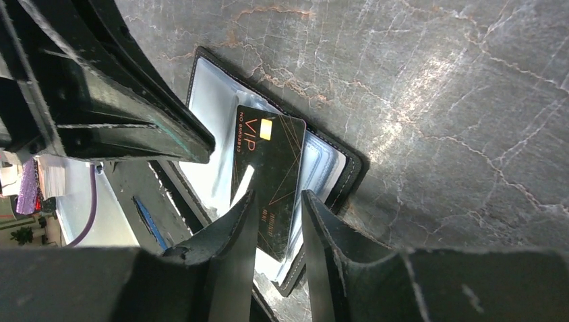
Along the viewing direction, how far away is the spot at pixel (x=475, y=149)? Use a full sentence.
Along the camera's viewing axis, the spot at pixel (x=475, y=149) is 10.7 centimetres out.
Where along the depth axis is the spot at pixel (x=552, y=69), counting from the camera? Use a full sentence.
Measured from the camera, the spot at pixel (x=552, y=69) is 9.0 centimetres away.
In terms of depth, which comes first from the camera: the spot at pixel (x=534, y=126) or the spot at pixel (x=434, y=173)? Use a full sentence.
Of the spot at pixel (x=534, y=126) and the spot at pixel (x=434, y=173), the lower depth value goes to the spot at pixel (x=534, y=126).
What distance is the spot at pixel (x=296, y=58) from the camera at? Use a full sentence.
From the viewpoint of this photo, the spot at pixel (x=296, y=58) is 15.9 centimetres away.
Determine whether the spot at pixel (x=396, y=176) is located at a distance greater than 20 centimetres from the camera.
No.
